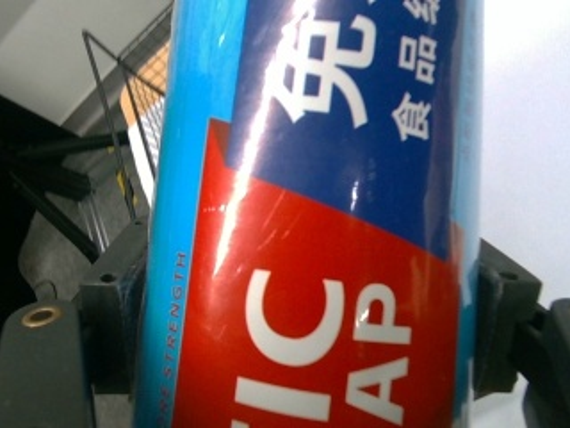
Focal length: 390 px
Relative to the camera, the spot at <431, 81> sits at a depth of 0.06 m.
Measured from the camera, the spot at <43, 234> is 1.21 m away.
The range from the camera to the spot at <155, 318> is 0.06 m.
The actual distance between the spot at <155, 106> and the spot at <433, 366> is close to 0.41 m.
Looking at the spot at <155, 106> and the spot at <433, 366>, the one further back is the spot at <155, 106>.
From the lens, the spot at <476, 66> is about 0.07 m away.
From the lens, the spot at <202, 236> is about 0.06 m away.
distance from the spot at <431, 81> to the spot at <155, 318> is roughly 0.06 m
